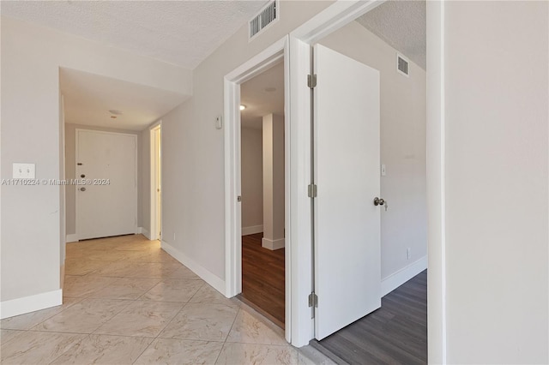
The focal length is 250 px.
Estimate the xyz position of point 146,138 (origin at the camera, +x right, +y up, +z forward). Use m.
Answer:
(-2.40, 0.83, 4.76)

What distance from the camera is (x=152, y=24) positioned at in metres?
2.09

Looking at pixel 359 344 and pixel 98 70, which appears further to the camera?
pixel 98 70

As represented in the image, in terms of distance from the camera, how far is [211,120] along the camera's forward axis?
8.54 ft

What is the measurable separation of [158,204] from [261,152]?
229cm

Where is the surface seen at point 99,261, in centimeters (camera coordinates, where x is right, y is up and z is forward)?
(-231, -105, 337)

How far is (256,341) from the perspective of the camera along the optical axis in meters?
1.69

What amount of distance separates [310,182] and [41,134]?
7.44 feet

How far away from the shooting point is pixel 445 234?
1.02m

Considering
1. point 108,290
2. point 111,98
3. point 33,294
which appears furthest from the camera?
point 111,98

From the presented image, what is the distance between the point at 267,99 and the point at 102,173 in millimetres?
3464

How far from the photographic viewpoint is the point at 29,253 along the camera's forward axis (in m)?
2.08

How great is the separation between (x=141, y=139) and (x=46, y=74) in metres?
3.05

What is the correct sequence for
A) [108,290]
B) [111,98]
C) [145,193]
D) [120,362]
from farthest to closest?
[145,193] > [111,98] > [108,290] > [120,362]

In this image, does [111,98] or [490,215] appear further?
[111,98]

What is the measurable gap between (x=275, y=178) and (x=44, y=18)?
306 cm

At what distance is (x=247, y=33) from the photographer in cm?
208

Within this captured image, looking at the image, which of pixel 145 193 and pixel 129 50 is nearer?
pixel 129 50

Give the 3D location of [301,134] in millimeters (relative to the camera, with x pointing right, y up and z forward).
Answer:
(173, 304, 1624)

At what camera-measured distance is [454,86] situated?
989 mm

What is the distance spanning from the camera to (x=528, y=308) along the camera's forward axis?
33.1 inches

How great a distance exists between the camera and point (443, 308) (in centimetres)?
103

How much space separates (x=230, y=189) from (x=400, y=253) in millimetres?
1809
